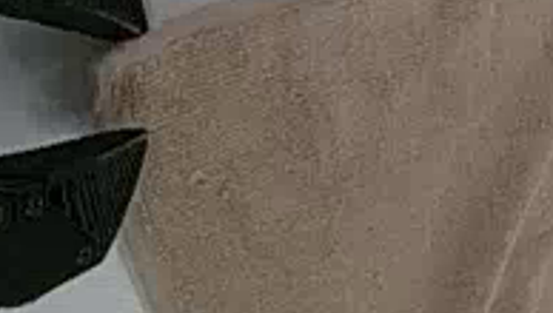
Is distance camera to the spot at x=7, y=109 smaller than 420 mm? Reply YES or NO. YES
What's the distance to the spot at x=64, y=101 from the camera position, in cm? 21.7 cm
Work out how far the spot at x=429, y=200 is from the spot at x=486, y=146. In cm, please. 4.3 cm
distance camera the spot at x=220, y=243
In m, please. 0.251 m
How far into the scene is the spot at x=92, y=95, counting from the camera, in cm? 21.8 cm
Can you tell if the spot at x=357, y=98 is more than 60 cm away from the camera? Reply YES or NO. NO
